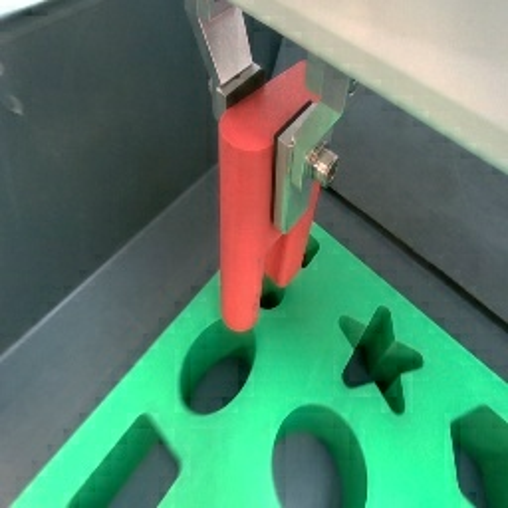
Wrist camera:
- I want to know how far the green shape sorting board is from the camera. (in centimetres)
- 17.7 centimetres
